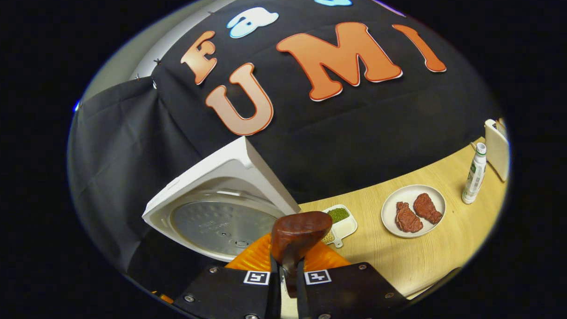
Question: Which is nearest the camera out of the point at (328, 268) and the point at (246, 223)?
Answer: point at (328, 268)

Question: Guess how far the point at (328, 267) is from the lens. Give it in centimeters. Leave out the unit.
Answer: 7.1

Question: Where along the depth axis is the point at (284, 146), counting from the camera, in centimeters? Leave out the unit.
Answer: 62.7

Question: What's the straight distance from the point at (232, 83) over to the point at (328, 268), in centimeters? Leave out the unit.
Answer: 68.3

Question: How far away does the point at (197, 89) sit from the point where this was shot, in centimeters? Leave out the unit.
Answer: 58.5

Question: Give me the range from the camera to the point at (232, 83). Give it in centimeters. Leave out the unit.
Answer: 52.8

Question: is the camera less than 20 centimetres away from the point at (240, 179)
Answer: yes

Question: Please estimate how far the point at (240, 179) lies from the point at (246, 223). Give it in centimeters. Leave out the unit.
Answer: 7.9

